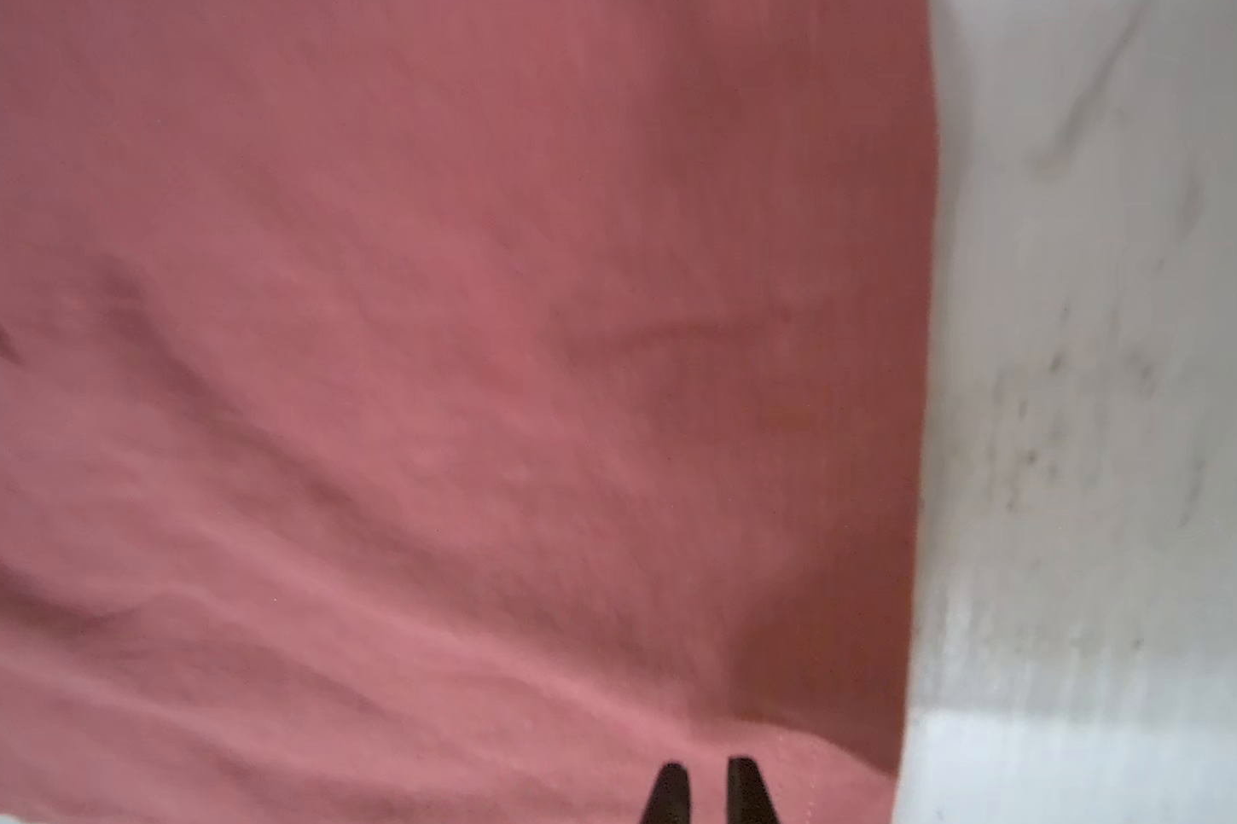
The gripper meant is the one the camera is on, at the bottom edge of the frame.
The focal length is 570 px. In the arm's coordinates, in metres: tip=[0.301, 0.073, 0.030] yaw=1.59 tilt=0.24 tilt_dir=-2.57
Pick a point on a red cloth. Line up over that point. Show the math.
Red cloth: at (399, 301)
Where the gripper would land: (710, 717)
Error right in the picture ≈ -0.050 m
Error up in the picture ≈ 0.073 m
Picture right, in the arm's axes = (cos(yaw), sin(yaw)) = (cos(1.59), sin(1.59)) = (-0.019, 1.000)
Picture up, in the arm's axes = (-sin(yaw), cos(yaw)) = (-1.000, -0.019)
Move = error right · picture right + error up · picture up = -0.050 · (-0.019, 1.000) + 0.073 · (-1.000, -0.019) = (-0.072, -0.051) m
Target = tip + move = (0.301, 0.073) + (-0.072, -0.051) = (0.229, 0.022) m
Distance to move = √((-0.072)² + (-0.051)²) = 0.088 m
Lined up before moving (within 0.02 m)? 0.088 ≥ 0.02, so no
